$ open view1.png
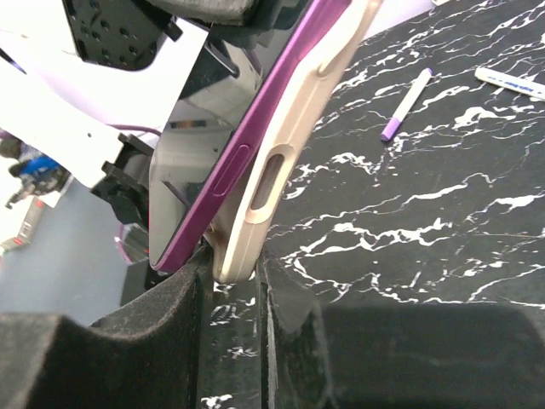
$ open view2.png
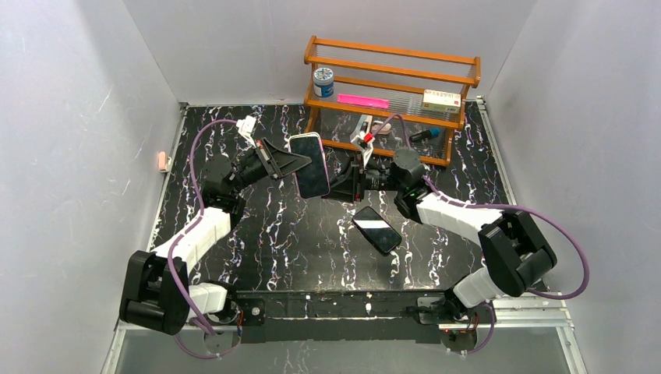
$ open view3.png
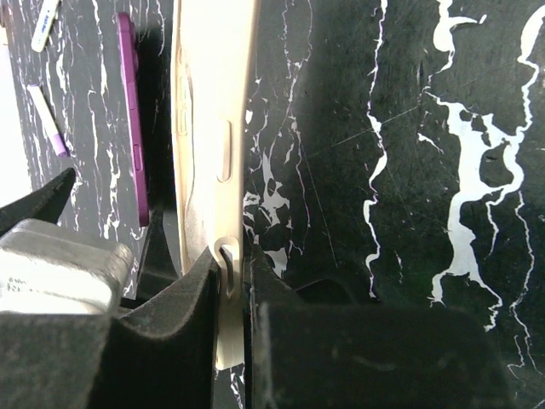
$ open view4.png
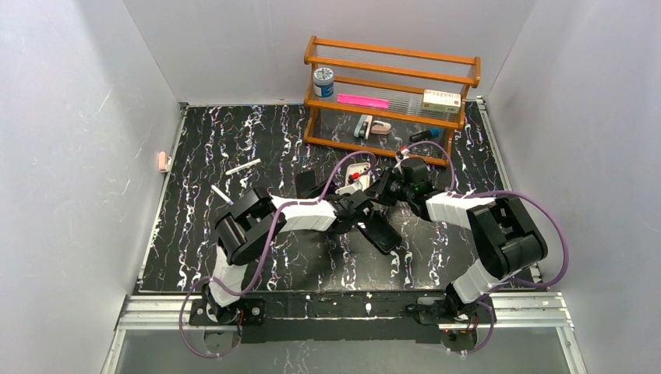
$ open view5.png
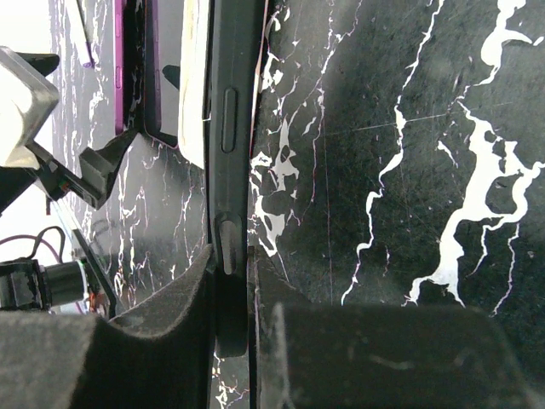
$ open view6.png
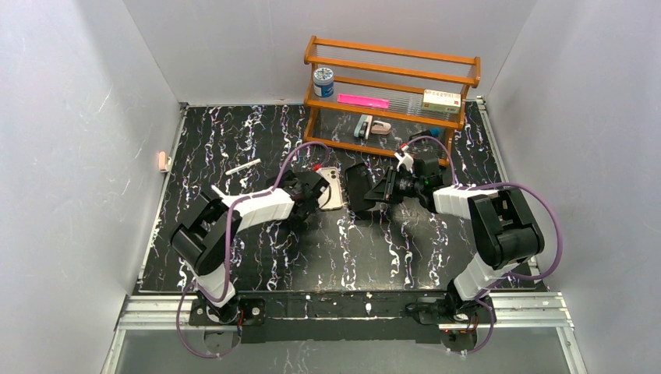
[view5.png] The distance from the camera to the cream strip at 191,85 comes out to 0.256 m.
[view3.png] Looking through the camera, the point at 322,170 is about 0.175 m away.
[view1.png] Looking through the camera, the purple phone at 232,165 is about 0.092 m away.
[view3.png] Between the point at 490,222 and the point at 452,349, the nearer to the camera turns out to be the point at 452,349.
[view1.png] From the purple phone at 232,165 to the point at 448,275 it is 0.302 m.
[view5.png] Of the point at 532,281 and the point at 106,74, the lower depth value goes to the point at 532,281.
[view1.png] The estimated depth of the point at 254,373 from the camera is 0.353 m.
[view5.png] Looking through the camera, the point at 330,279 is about 0.187 m away.
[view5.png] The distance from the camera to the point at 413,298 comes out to 0.155 m.
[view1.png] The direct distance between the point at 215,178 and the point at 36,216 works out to 0.825 m.
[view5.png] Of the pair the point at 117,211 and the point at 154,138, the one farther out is the point at 117,211.
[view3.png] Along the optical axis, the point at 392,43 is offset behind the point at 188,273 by 0.035 m.
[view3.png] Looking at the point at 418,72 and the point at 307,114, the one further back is the point at 307,114.
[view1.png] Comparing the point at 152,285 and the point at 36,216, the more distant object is the point at 36,216.
